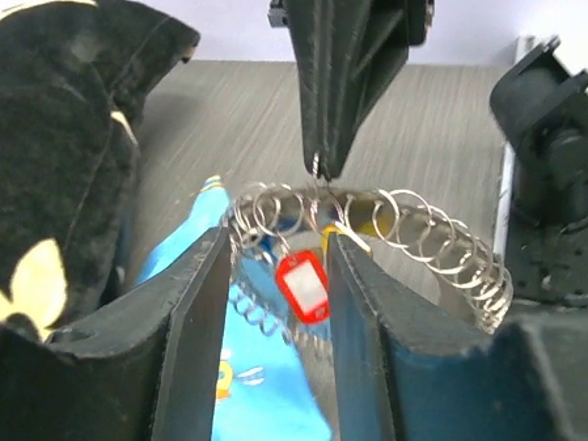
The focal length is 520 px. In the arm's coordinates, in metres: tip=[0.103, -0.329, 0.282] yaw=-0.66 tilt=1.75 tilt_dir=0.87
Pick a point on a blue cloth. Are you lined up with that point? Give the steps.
Blue cloth: at (273, 435)
Where the gripper would land if it went straight down: below the image
Error right in the image ≈ -0.059 m
Error up in the image ≈ 0.054 m
Image right, in the arm's axes = (cos(yaw), sin(yaw)) = (cos(-0.66), sin(-0.66)) = (0.790, -0.613)
Image up, in the arm's axes = (-sin(yaw), cos(yaw)) = (0.613, 0.790)
Move = error right · image right + error up · image up = -0.059 · (0.790, -0.613) + 0.054 · (0.613, 0.790) = (-0.014, 0.079) m
New position = tip + move = (0.103, -0.329) + (-0.014, 0.079) = (0.089, -0.250) m
Distance to move = √((-0.014)² + 0.079²) = 0.080 m
Lined up (within 0.02 m)? 0.080 ≥ 0.02, so no
